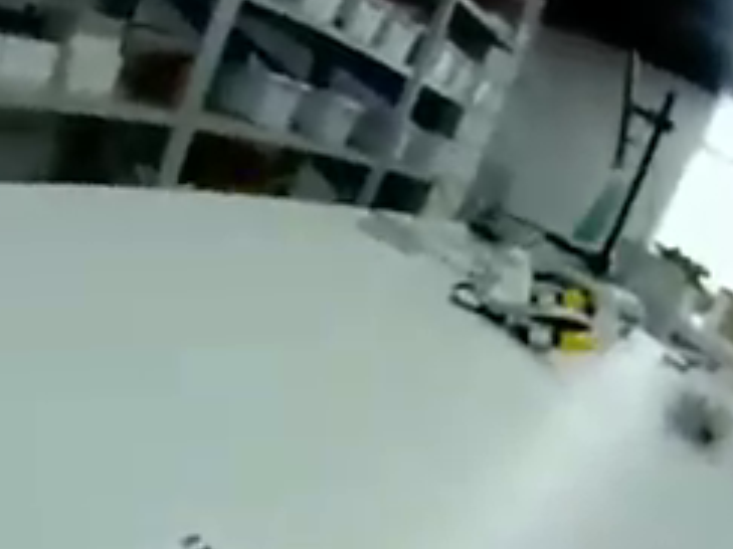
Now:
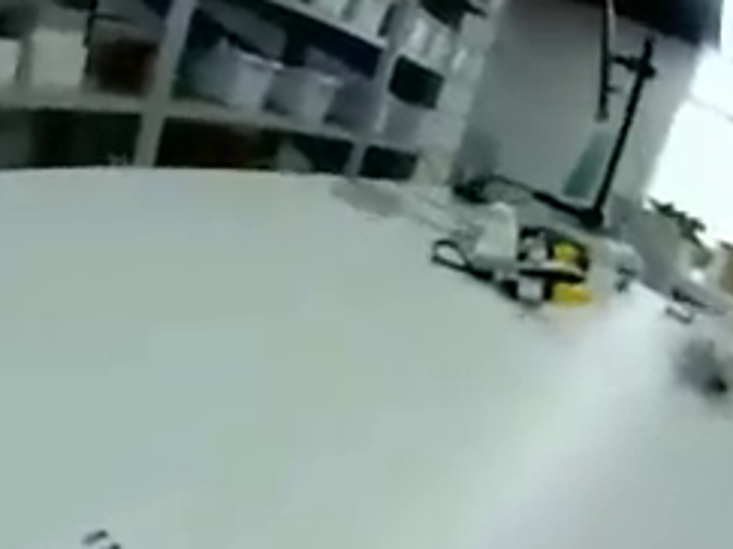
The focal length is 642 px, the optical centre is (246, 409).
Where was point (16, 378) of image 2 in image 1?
[101, 392]
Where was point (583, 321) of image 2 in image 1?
[586, 366]
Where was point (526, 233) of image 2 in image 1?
[538, 278]
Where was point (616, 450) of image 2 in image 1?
[607, 490]
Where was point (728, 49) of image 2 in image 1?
out of view
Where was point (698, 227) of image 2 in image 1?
[702, 273]
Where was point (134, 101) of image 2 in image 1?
[164, 112]
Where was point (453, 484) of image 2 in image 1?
[468, 510]
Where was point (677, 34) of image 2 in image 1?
[697, 82]
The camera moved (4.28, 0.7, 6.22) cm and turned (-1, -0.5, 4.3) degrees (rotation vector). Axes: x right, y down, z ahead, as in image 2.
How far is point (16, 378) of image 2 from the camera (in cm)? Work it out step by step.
In image 1: (101, 392)
Lens distortion: too large to triangulate
Estimated depth: about 36.8 cm
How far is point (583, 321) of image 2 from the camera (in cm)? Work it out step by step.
In image 1: (586, 366)
Lens distortion: too large to triangulate
Estimated depth: about 88.9 cm
